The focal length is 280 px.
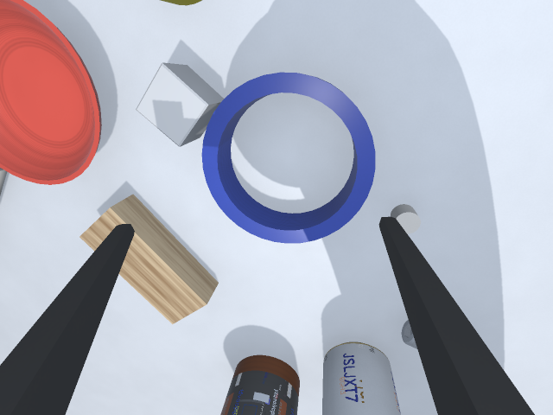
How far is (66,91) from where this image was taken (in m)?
0.177

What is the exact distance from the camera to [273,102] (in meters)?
0.163

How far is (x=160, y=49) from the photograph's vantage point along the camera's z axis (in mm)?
162

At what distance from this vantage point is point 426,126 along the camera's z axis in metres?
0.155

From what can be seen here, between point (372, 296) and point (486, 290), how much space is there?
72mm

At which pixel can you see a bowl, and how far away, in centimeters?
[44, 99], 18.2 centimeters

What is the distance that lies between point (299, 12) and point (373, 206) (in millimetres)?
115

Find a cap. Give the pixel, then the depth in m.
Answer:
[406,218], 0.165 m

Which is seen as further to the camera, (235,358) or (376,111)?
(235,358)

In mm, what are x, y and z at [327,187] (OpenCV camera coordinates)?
(32, -13, 178)

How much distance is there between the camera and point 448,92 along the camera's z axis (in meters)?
0.147

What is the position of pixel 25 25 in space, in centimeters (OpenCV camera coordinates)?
(-14.2, -10.3, 16.0)

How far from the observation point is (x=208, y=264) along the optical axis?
22.0cm

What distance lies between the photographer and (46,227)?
0.233 meters

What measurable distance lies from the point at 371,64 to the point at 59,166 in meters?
0.206

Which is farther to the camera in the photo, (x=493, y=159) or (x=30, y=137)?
(x=30, y=137)

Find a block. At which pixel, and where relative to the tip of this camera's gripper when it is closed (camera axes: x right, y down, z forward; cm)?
(179, 103), offset (-4.0, -6.0, 2.5)

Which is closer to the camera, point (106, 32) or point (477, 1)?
point (477, 1)

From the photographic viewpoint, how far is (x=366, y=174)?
147mm

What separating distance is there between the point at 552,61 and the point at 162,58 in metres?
0.199
